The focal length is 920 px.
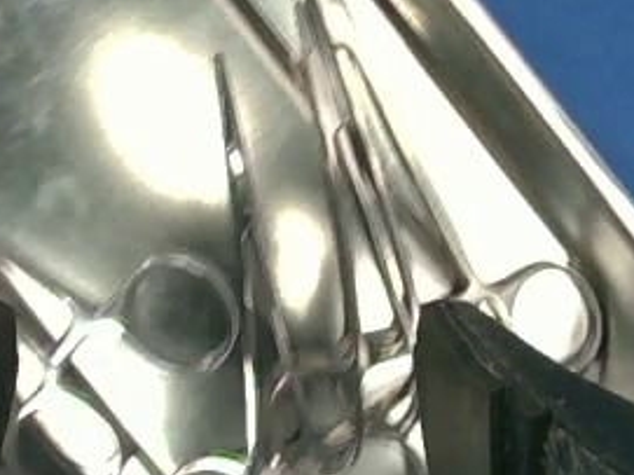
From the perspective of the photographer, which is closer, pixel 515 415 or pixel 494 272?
pixel 515 415

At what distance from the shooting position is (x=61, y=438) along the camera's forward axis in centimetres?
22.9

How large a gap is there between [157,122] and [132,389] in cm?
6.7

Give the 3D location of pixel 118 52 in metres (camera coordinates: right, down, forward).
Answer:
(-0.050, -0.046, 0.226)

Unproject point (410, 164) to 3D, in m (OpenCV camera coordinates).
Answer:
(0.023, -0.018, 0.232)

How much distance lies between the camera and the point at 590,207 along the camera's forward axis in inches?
8.58

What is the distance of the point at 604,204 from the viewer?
0.205 meters

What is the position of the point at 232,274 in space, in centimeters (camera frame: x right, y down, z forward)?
(-2.1, 0.9, 23.1)

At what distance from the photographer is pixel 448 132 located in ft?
0.762

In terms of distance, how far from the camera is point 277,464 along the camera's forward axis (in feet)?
0.768

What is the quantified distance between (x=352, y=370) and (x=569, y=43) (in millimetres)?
98

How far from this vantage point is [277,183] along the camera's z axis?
23.0 cm

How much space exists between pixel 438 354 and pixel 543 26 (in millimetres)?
127

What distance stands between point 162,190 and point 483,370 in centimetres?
13.6

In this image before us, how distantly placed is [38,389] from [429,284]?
0.333ft

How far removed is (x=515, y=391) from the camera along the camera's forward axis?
100 millimetres

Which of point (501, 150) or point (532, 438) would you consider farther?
point (501, 150)

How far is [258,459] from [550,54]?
0.410 feet

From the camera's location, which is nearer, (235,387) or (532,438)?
(532,438)

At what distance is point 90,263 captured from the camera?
0.748 ft

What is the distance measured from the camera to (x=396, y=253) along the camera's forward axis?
23.3 centimetres
